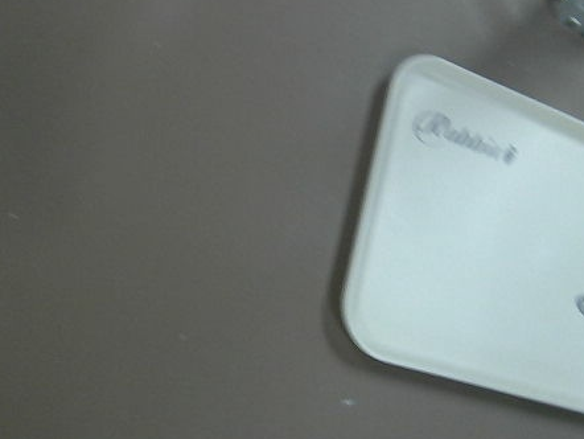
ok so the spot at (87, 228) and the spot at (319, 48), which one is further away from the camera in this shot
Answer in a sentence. It would be the spot at (319, 48).
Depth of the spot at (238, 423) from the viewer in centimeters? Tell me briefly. Roughly 34.3 centimetres from the viewpoint.
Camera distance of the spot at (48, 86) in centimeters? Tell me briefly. Somewhere near 34.4 centimetres.
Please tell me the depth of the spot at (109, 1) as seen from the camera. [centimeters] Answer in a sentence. It's about 36.8 centimetres away.
